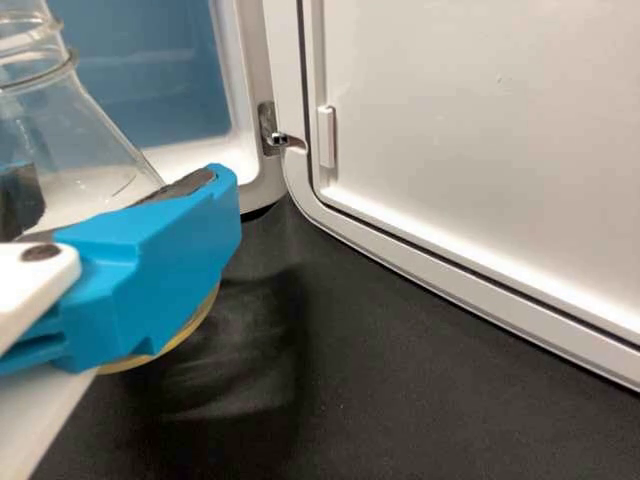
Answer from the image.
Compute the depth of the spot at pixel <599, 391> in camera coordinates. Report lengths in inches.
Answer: 7.4 in, roughly.
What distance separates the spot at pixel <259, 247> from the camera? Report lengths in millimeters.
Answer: The spot at pixel <259, 247> sits about 280 mm away.
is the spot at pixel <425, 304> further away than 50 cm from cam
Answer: no
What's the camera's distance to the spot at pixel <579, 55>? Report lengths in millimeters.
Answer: I'd say 144 mm.
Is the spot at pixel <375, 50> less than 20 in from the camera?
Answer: yes
